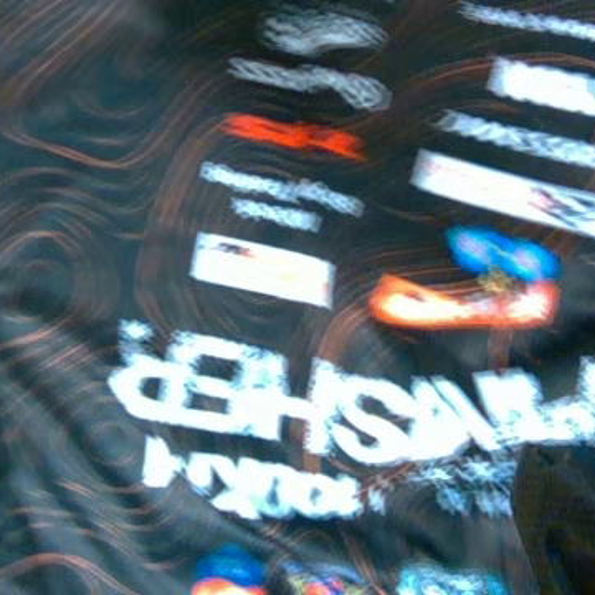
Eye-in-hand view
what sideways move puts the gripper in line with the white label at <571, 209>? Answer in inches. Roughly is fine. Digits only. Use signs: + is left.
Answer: -7
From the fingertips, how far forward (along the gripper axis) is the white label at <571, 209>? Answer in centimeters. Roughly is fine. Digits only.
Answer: 23
